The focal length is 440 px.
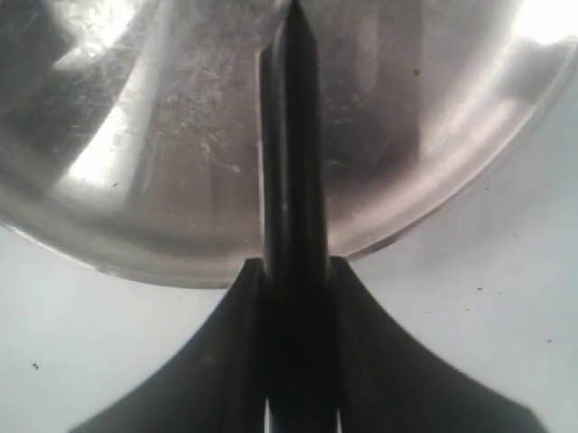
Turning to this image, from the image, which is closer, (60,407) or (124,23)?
(124,23)

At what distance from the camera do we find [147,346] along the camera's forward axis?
8.16 inches

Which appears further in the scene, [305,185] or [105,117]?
[105,117]

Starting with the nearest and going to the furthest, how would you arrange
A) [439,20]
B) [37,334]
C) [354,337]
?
[354,337]
[439,20]
[37,334]

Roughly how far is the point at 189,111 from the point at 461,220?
0.115 metres

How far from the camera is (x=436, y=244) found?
182 mm

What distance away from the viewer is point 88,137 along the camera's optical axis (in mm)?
175

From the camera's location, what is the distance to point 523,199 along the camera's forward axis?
6.86 inches

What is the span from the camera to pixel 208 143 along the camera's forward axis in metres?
0.171

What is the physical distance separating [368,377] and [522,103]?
0.129 m

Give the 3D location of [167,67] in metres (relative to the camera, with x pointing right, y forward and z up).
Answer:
(-0.045, 0.166, 0.048)

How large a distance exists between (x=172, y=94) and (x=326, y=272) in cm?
10.2

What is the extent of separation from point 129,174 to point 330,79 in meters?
0.086

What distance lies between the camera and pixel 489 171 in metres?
0.171

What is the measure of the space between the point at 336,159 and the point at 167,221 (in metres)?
0.071

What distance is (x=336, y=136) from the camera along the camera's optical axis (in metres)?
0.170

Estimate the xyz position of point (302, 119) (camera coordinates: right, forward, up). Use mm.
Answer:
(3, 100, 17)

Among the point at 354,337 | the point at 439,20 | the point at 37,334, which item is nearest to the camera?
the point at 354,337

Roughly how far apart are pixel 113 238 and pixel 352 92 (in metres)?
0.110

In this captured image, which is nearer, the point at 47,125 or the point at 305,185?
the point at 305,185

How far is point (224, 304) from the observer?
0.340ft

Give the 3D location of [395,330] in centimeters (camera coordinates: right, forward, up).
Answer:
(2.1, 8.8, -2.6)

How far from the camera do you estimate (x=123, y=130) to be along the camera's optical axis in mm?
173
